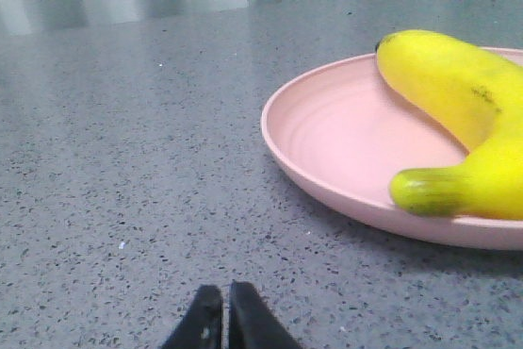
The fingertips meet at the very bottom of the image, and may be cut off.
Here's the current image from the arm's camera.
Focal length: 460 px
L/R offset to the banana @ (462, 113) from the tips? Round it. 12 cm right
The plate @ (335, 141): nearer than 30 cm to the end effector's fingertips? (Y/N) Y
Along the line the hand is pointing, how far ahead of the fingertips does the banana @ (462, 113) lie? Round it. 14 cm
